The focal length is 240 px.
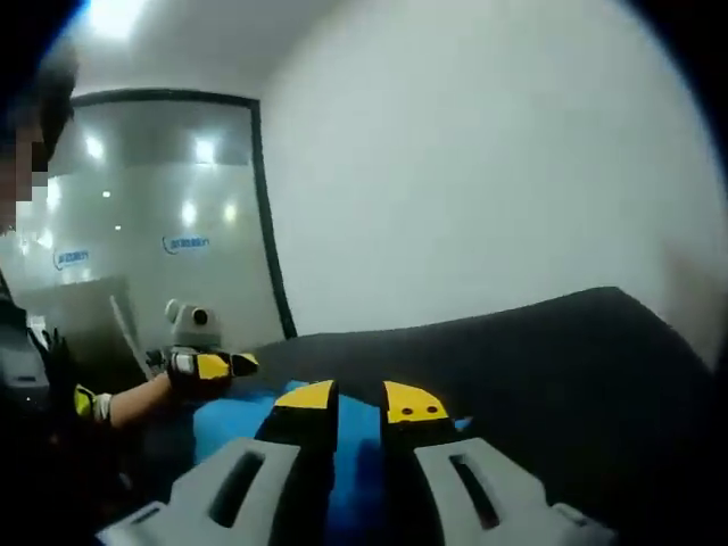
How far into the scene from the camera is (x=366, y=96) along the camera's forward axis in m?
0.678

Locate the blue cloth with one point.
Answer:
(233, 421)

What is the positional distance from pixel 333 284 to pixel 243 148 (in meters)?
1.022

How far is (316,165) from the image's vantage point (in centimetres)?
89.5

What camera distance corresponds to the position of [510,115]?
15.94 inches

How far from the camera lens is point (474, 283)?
554mm

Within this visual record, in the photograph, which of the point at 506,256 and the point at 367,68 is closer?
the point at 506,256

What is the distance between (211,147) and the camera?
101.8cm

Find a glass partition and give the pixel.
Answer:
(148, 250)

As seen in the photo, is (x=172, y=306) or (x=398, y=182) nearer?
(x=172, y=306)

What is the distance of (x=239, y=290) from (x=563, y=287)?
122.8 centimetres

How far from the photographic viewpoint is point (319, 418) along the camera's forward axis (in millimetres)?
72

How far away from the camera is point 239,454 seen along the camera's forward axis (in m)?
0.045

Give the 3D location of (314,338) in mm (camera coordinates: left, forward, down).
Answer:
(187, 891, 259)

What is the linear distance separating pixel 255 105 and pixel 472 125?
1469 millimetres

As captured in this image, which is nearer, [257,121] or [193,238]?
[193,238]

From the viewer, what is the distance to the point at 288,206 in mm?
1065

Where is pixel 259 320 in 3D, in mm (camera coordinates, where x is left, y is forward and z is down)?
(507, 1090, 240)

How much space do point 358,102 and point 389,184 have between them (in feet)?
1.170
